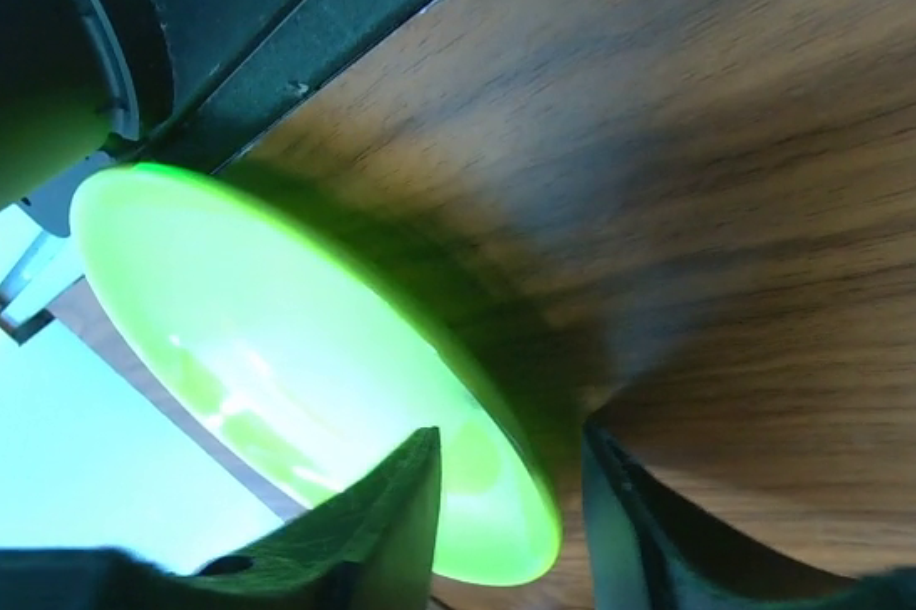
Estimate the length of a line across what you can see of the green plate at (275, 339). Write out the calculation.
Physical size: about 13.8 cm
Edge pixels: (84, 182), (548, 567)
Apparent size = sqrt((548 - 84)^2 + (567 - 182)^2) = 603 px
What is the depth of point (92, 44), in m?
0.104
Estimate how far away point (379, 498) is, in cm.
9.3
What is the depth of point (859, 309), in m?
0.091
